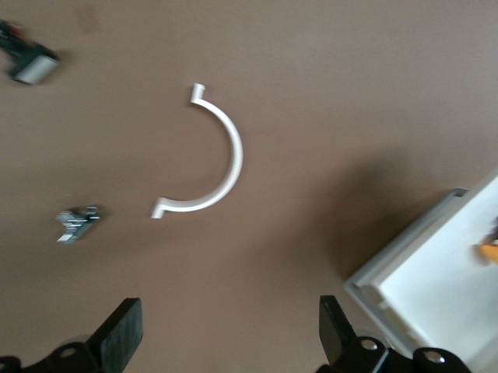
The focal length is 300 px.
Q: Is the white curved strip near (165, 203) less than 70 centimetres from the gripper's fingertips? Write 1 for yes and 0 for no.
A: 1
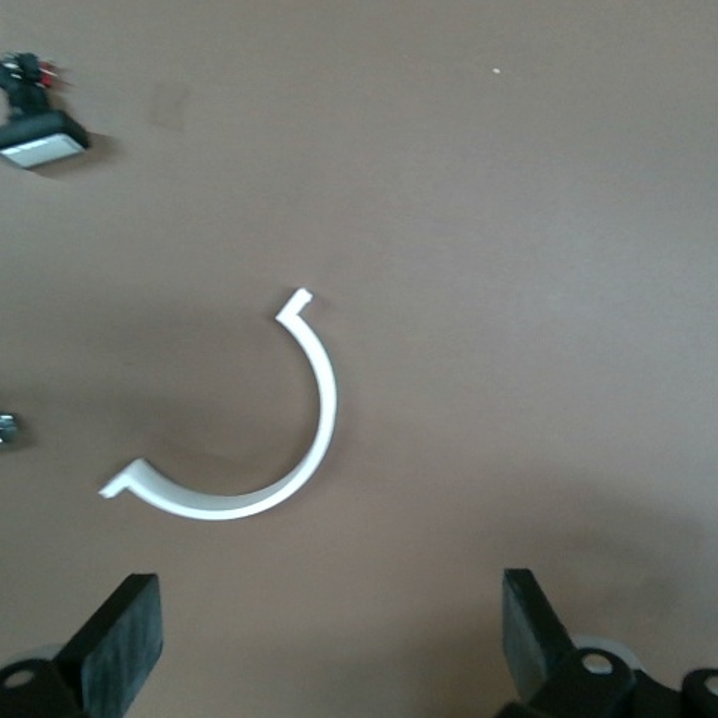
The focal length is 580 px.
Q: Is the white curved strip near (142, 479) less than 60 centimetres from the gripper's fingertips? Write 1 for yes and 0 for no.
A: 1
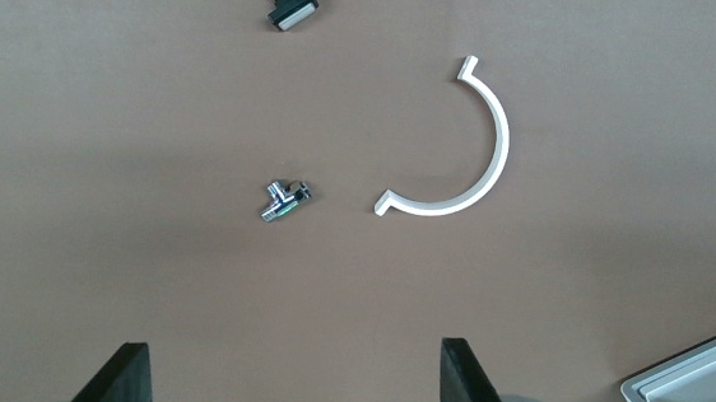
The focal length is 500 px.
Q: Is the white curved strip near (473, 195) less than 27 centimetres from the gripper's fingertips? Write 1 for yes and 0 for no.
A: 0
